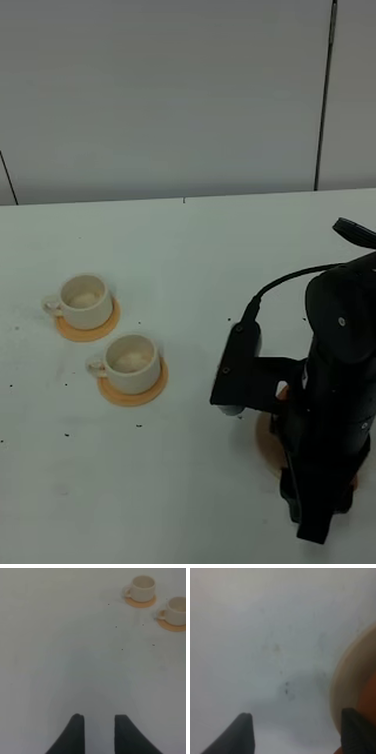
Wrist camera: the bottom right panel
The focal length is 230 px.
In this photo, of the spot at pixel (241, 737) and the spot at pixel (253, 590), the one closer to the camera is the spot at pixel (241, 737).
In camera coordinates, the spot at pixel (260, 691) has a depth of 151 mm.
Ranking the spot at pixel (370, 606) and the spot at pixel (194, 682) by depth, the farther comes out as the spot at pixel (194, 682).
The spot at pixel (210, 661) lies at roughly 149 mm from the camera.
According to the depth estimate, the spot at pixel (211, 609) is 141 mm from the camera.
